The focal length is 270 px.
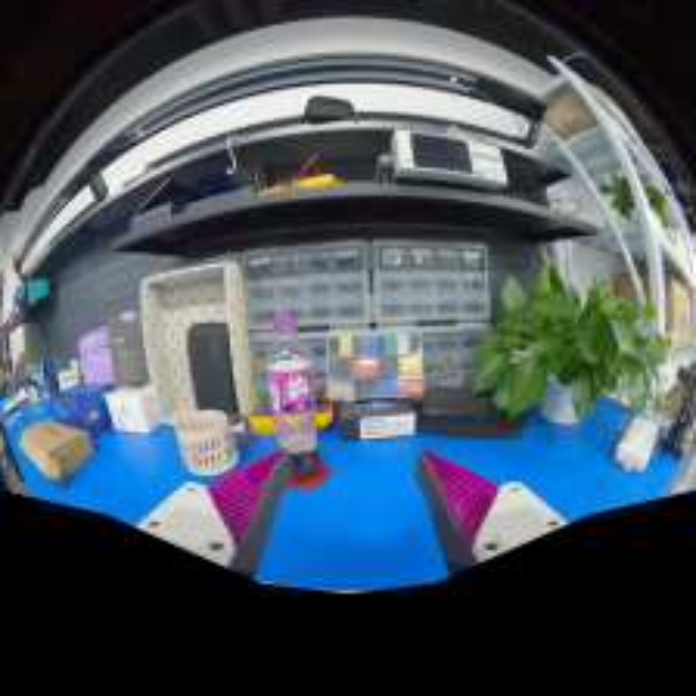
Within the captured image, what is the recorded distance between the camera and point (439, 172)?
1.178ft

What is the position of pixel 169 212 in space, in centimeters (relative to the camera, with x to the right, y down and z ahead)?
(-40.4, -30.2, 45.3)

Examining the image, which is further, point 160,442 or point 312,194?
point 160,442

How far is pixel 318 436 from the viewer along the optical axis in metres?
0.507

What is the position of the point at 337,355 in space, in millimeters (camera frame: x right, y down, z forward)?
(-24, 17, 542)

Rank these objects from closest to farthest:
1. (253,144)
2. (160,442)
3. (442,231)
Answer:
(160,442)
(253,144)
(442,231)

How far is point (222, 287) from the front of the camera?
21.52 inches

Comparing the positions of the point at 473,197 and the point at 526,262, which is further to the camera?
the point at 526,262

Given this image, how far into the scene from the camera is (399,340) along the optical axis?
542 mm

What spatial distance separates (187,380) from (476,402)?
648mm

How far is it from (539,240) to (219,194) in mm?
954

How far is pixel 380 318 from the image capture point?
0.572m

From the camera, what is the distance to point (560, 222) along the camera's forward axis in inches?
16.33

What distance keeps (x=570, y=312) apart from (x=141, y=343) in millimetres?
906

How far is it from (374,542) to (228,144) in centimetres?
77.2

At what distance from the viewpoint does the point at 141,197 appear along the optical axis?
55.1 cm

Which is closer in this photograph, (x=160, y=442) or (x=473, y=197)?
(x=473, y=197)

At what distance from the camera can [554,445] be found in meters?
0.356

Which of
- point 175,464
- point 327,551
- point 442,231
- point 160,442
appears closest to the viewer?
point 327,551

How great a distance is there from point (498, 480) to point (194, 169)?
942 millimetres

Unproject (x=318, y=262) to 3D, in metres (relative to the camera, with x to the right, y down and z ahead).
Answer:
(-0.064, -0.179, 0.554)

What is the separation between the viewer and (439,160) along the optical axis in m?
0.351

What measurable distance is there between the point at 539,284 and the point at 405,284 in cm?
28.4
